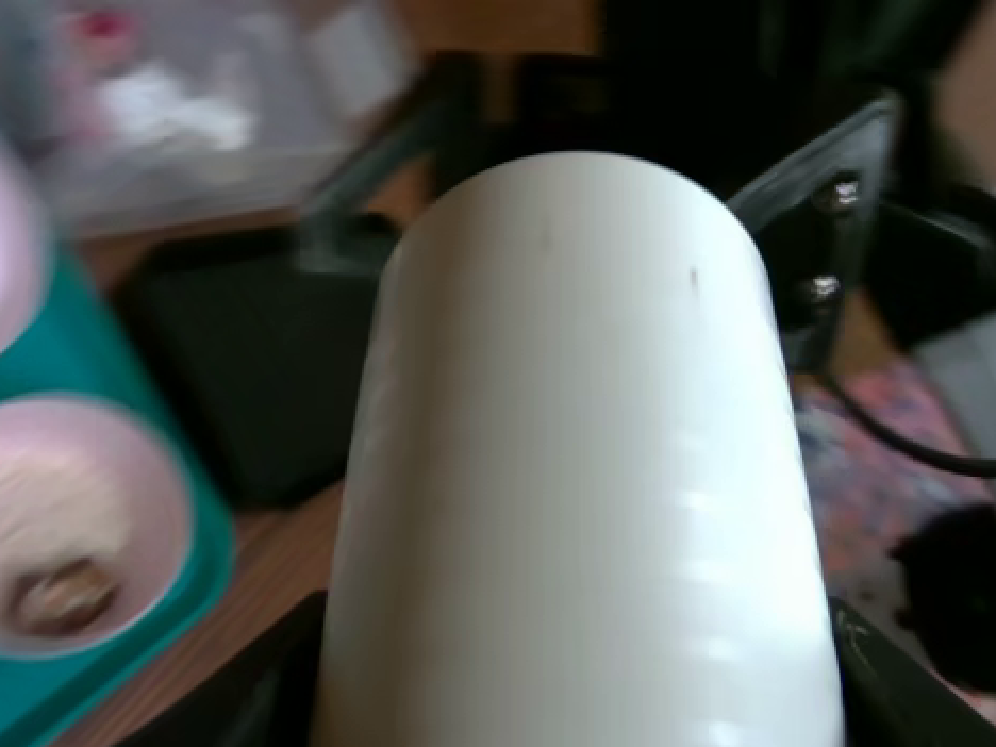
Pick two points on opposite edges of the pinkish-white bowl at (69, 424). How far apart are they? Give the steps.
Real size ~ 12.2 cm
Edges: (41, 396), (41, 656)
Apparent size = 656 - 396 = 260 px
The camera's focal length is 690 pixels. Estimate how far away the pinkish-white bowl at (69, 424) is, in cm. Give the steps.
Distance from the camera = focal length * real size / apparent size = 690 * 12.2 / 260 = 32.4 cm
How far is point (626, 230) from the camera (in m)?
0.088
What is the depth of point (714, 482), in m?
0.073
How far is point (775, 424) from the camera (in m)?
0.085
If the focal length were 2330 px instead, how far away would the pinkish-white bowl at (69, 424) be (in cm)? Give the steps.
Distance from the camera = focal length * real size / apparent size = 2330 * 12.2 / 260 = 109.3 cm
